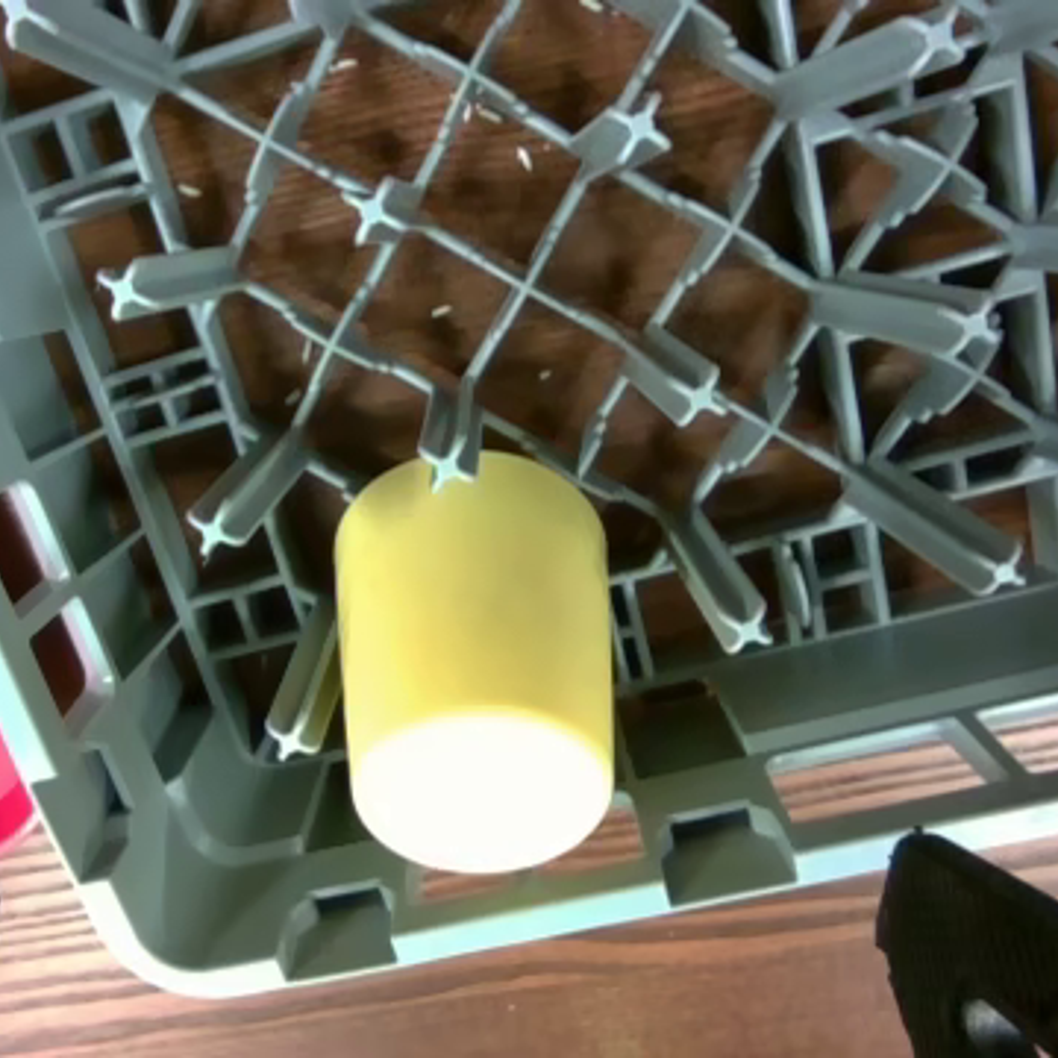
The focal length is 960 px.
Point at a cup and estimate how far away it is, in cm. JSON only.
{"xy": [468, 648], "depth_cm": 20.4}
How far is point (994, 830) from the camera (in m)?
0.21
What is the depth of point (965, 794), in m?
0.21
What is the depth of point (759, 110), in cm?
25.5
